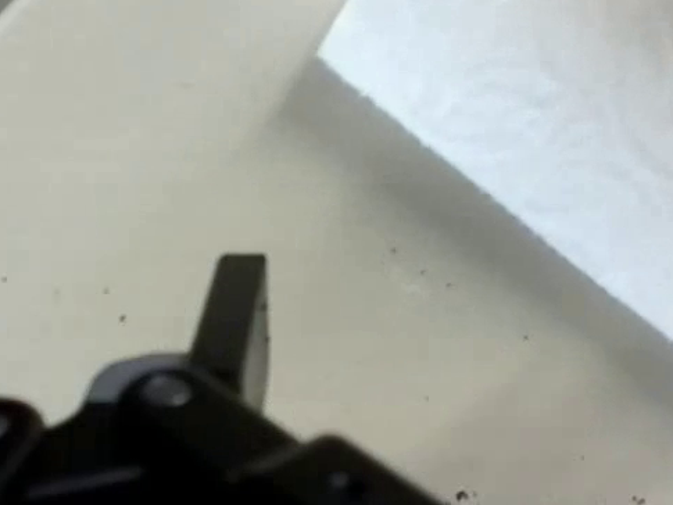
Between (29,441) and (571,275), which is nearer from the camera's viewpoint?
(29,441)

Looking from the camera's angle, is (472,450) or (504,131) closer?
(504,131)

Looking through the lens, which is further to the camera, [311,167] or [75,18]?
[311,167]

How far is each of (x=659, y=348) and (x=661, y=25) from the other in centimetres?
9.0

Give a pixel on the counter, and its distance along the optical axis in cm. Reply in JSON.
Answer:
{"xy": [78, 139], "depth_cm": 22.0}

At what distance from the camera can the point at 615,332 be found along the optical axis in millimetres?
260

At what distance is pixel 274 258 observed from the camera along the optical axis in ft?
0.79

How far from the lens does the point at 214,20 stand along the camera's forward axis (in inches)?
8.15

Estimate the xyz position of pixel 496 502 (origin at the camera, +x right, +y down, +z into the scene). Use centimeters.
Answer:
(4.5, 7.1, 29.3)

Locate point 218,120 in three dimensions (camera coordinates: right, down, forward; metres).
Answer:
(-0.025, -0.029, 0.219)

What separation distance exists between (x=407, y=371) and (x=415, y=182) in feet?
0.18

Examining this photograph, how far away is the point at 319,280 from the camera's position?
0.24 m

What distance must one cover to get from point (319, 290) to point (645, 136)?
8.4 centimetres

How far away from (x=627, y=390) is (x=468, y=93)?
101 mm

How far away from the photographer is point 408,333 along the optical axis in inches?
10.07

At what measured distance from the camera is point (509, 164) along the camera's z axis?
229 millimetres

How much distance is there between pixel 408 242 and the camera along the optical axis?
24.0cm

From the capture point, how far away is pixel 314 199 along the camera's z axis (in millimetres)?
232
